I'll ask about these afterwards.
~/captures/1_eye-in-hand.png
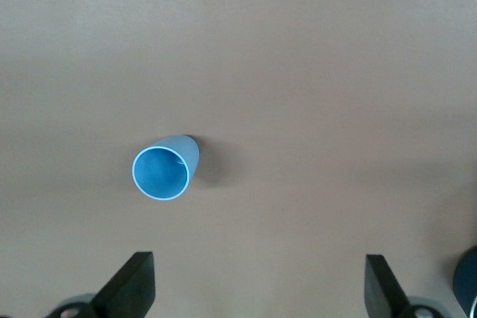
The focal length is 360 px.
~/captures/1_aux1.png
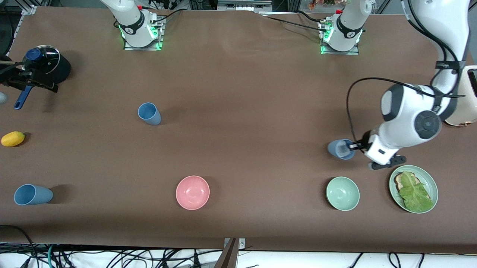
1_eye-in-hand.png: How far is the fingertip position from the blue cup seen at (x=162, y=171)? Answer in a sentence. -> The straight-line distance between the gripper tips and the blue cup seen at (x=162, y=171) is 17 in.
